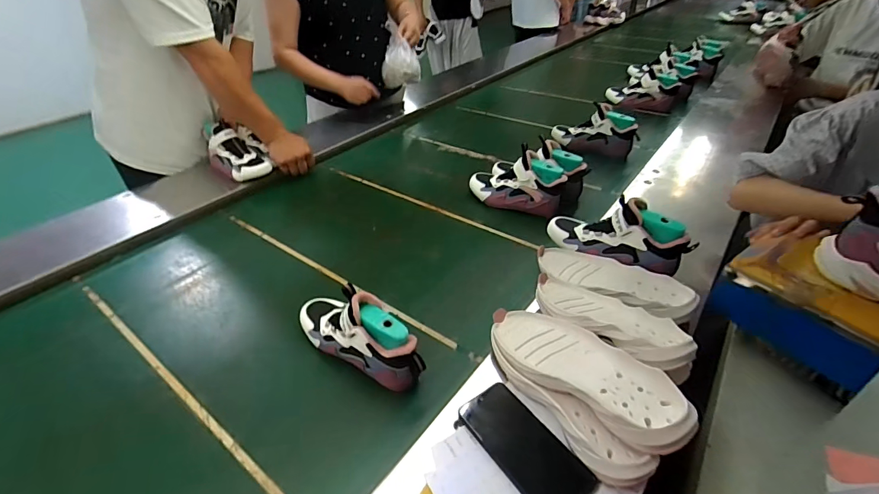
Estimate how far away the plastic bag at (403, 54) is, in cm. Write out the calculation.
Edges: (389, 18), (389, 88)
Real size ≈ 22.2 cm
Apparent size = 88 - 18 = 70 px
Focal length ≈ 420 px
Distance = focal length · real size / apparent size = 420 · 22.2 / 70 = 133.2 cm
